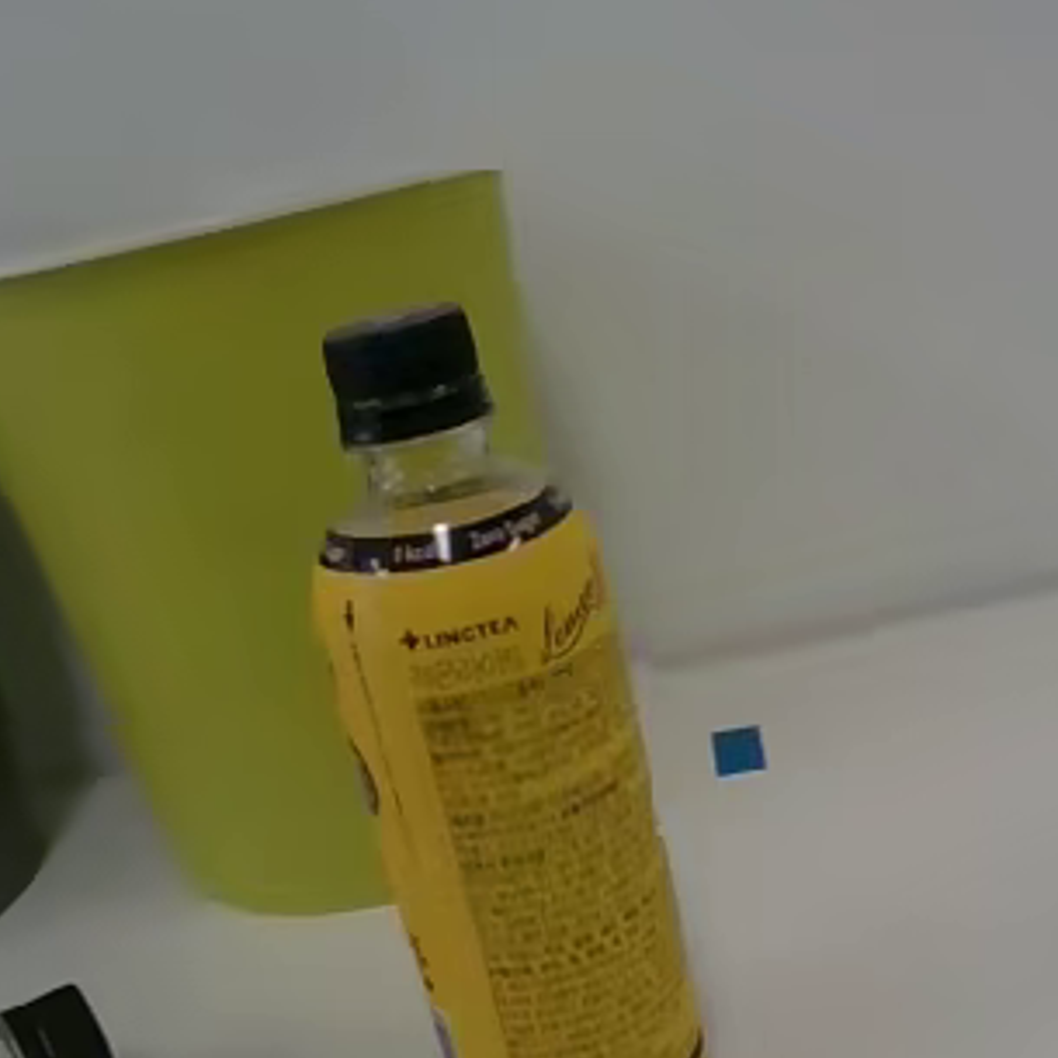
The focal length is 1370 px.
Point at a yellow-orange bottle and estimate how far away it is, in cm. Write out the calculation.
Location: (483, 692)
Edge pixels: (366, 790), (635, 723)
Span in pixels = √((635 - 366)² + (790 - 723)²) = 277 px
True span ≈ 5.9 cm
Depth = focal length × true span / span in pixels = 1370 × 5.9 / 277 = 29.2 cm
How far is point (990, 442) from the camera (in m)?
0.593
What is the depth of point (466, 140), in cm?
52.7
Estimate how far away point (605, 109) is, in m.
0.526
